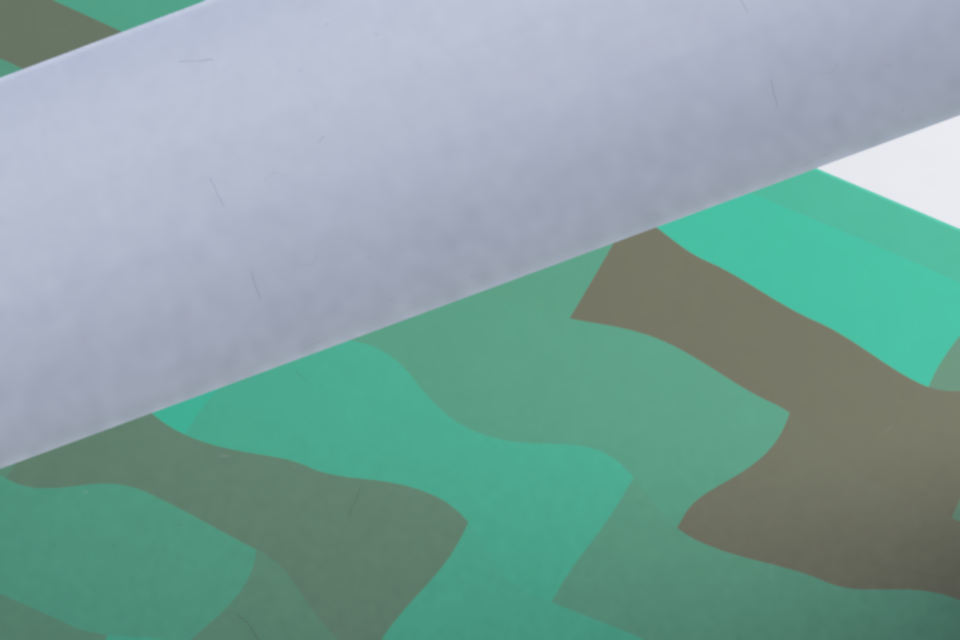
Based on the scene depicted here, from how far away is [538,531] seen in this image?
0.958 meters

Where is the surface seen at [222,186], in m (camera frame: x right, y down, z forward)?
(-0.042, -0.022, 0.562)

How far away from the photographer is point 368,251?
56.6cm

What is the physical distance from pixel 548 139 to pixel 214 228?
0.056m

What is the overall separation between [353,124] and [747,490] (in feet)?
1.384

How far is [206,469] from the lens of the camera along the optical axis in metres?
0.969

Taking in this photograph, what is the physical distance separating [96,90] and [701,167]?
0.101 meters

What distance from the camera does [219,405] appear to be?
0.978 meters

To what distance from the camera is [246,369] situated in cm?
58.7

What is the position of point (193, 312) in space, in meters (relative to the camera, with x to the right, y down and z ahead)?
(-0.047, -0.001, 0.568)

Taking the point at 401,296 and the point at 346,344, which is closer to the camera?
the point at 401,296

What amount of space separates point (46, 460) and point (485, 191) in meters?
0.430

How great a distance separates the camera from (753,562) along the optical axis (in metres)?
0.953

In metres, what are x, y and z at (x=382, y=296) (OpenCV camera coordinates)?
(-0.016, -0.004, 0.575)

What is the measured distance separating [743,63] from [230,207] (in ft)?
0.283

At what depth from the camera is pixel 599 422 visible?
0.974 metres

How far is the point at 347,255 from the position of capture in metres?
0.566

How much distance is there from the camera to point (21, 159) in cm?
56.7

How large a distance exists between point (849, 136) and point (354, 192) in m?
0.083

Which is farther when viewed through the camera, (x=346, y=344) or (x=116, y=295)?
(x=346, y=344)

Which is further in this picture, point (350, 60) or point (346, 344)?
point (346, 344)
